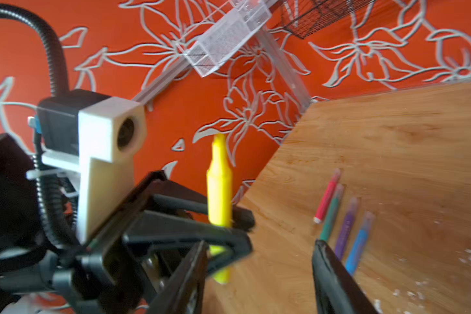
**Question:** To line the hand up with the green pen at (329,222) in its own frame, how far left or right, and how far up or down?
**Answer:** right by 0.143 metres, then down by 0.270 metres

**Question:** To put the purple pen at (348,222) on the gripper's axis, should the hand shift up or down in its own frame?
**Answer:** down

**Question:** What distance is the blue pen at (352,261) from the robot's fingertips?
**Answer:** 0.346 metres

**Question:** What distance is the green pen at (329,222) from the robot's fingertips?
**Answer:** 0.394 metres

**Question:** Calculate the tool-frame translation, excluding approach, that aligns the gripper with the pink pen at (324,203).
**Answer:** right by 0.146 metres, then down by 0.267 metres

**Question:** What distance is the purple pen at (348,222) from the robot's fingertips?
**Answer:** 0.381 metres

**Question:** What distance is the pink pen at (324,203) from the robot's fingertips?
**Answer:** 0.423 metres

